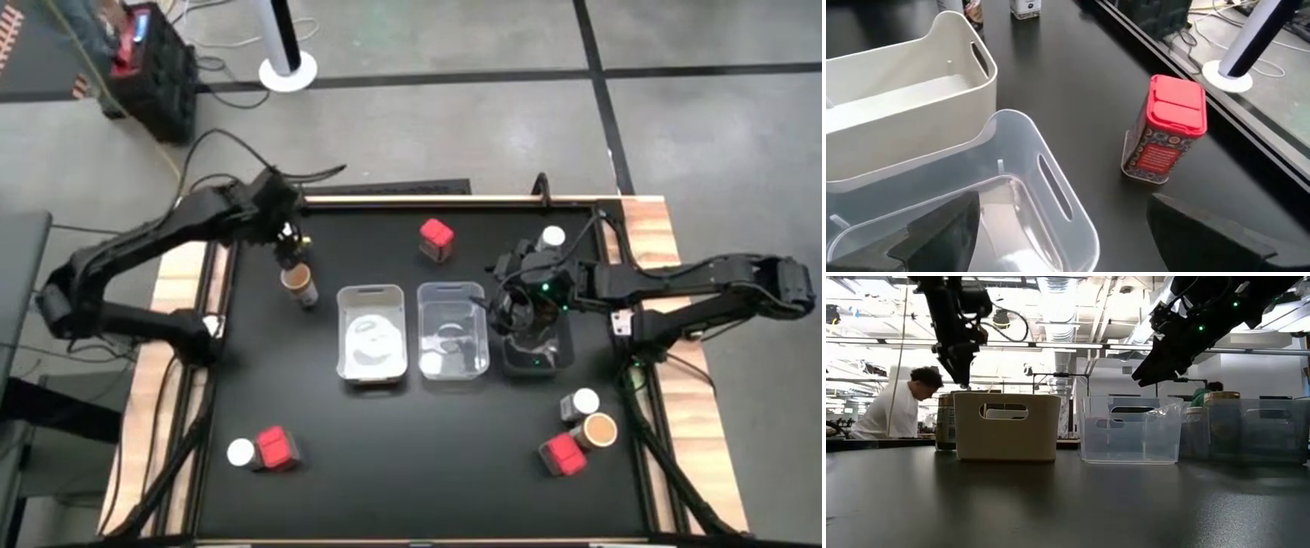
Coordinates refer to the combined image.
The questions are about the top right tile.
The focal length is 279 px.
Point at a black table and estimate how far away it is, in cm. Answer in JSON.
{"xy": [1104, 95], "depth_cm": 35.7}
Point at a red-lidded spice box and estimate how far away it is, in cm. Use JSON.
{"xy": [1164, 129], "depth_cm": 22.0}
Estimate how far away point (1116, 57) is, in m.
0.41
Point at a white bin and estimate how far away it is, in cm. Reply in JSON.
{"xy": [889, 95], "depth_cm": 33.6}
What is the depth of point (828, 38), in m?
0.41
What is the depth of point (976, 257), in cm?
23.2
